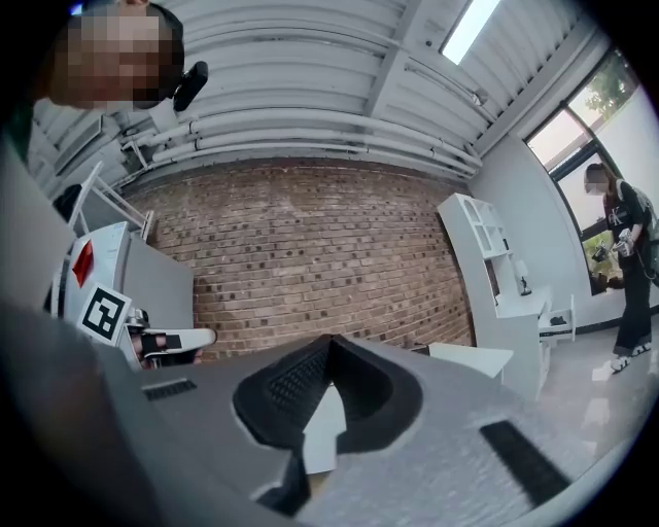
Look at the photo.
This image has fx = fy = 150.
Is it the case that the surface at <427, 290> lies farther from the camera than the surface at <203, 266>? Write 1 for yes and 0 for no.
1
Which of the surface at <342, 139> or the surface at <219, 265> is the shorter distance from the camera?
The surface at <219, 265>.
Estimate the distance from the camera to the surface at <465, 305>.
1.161 m.
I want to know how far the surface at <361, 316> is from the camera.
0.969 m.
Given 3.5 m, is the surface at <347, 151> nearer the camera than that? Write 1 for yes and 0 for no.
1
